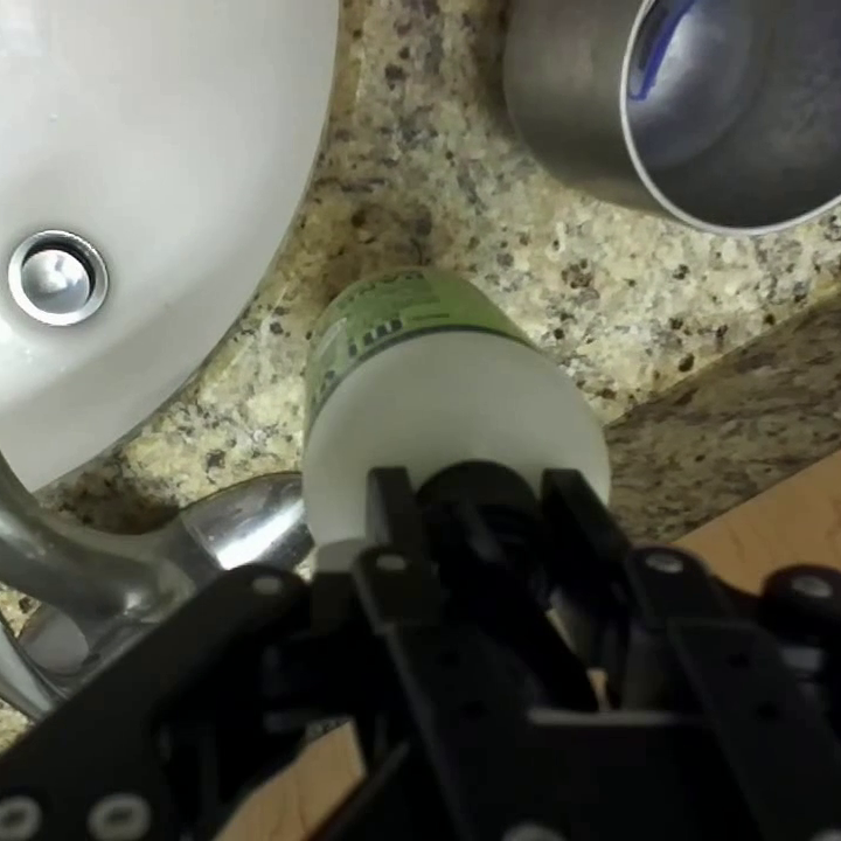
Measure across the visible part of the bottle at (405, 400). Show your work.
Actual span ≈ 6.3 cm
Endpoints: (306, 417), (566, 375)
Span in pixels = sqrt((566 - 306)^2 + (417 - 375)^2) = 263 px
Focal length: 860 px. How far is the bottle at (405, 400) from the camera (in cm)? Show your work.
Distance = focal length * actual span / span in pixels = 860 * 6.3 / 263 = 20.6 cm
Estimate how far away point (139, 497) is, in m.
0.357
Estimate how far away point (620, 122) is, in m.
0.197
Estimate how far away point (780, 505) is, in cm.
27.8
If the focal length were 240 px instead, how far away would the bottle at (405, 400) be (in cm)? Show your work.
Distance = focal length * actual span / span in pixels = 240 * 6.3 / 263 = 5.7 cm
